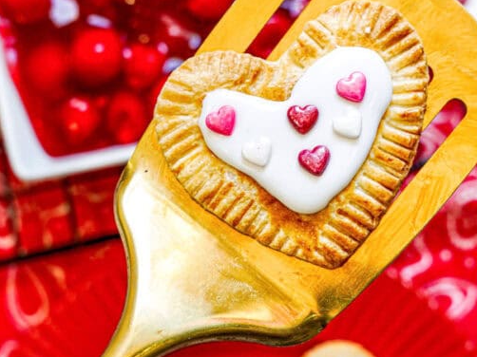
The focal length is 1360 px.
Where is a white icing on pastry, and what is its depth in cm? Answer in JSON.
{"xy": [308, 142], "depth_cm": 38.3}
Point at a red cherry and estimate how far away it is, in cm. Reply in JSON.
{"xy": [96, 56], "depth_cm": 45.6}
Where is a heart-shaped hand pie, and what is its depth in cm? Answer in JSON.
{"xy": [302, 131], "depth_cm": 38.3}
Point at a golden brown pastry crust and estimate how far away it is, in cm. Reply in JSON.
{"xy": [277, 85], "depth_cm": 38.9}
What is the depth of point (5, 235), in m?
0.483
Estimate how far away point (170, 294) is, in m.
0.384
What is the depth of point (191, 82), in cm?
39.2
